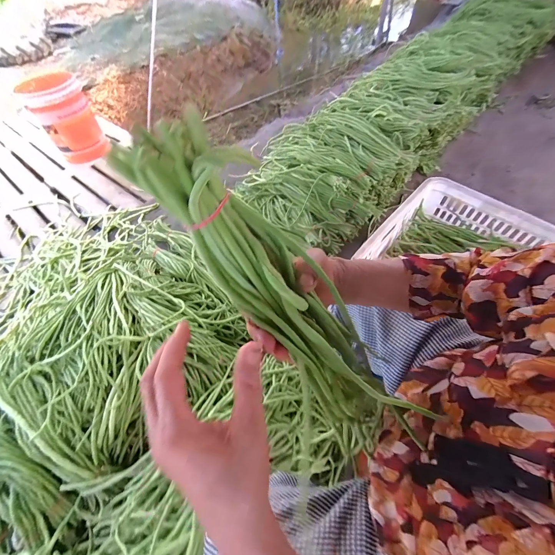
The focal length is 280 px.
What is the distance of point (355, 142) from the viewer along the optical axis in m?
1.103

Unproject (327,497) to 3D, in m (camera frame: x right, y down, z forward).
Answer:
(0.067, 0.294, 0.375)

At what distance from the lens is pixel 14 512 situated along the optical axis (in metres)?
0.613

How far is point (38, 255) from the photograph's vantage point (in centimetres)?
109.1

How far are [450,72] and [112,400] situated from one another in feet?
5.717

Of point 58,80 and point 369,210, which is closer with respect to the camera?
point 369,210

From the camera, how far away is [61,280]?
40.42 inches

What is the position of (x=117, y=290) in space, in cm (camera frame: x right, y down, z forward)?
(-46.3, 3.8, 81.4)

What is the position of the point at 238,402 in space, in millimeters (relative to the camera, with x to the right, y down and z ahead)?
(-26, 82, 185)

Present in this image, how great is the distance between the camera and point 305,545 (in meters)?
0.323

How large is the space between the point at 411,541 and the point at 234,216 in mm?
359

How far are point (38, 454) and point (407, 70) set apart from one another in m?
1.888

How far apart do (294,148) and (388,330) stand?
0.948 m

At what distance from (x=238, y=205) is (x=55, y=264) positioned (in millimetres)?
1178

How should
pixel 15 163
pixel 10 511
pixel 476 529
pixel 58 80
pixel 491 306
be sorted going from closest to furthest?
pixel 476 529 < pixel 491 306 < pixel 10 511 < pixel 58 80 < pixel 15 163

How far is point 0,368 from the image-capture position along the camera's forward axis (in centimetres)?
71.2

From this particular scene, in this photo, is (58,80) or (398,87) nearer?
(398,87)

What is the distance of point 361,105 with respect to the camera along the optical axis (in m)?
1.216

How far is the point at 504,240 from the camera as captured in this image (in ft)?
2.459

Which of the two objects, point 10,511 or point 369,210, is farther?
point 369,210

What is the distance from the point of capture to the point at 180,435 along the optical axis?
0.172 metres

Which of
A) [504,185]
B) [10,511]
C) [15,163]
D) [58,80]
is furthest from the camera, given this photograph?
[15,163]

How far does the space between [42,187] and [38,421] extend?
143.3cm
